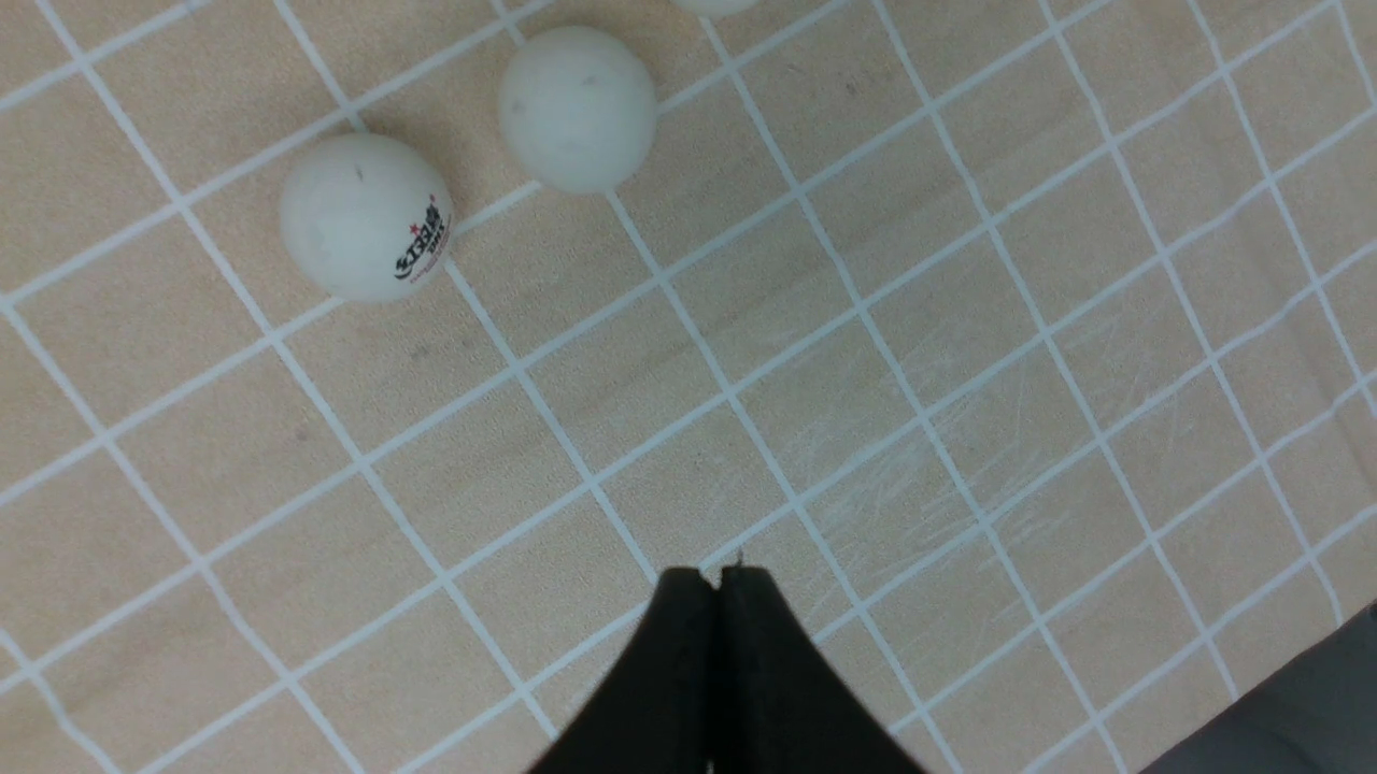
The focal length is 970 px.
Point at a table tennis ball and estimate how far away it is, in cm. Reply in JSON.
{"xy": [366, 211], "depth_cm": 21.9}
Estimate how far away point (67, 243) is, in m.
0.240
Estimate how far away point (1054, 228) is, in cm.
30.2
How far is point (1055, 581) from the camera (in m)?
0.313
